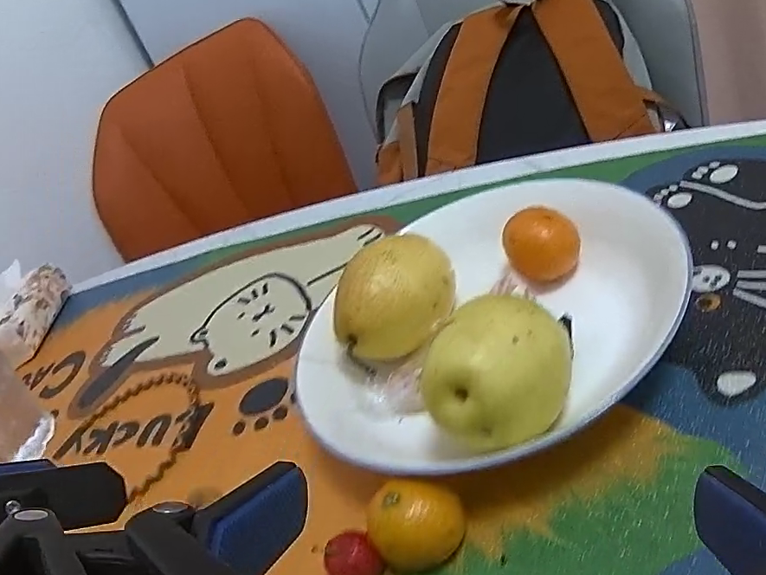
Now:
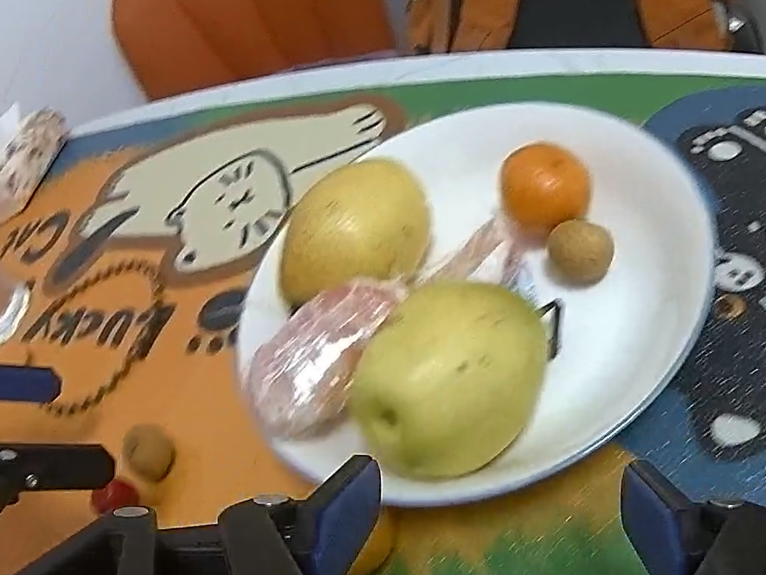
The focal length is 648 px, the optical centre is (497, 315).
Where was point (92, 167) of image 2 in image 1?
[100, 313]
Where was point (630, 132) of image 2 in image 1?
[604, 188]
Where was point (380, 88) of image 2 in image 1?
[376, 210]
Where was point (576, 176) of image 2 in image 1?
[566, 226]
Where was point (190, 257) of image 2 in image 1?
[221, 363]
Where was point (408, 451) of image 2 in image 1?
[482, 418]
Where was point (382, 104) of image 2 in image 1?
[379, 221]
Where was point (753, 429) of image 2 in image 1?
[750, 378]
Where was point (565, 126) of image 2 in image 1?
[550, 194]
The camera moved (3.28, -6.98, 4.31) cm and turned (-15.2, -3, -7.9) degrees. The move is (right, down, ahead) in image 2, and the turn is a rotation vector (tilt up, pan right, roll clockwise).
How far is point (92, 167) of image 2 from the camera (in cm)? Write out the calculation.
Match in image 1: (100, 313)
Lens distortion: too large to triangulate
Depth by eye: about 56.1 cm
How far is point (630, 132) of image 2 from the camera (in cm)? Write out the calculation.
Match in image 1: (604, 188)
Lens distortion: too large to triangulate
Depth by eye: about 28.0 cm
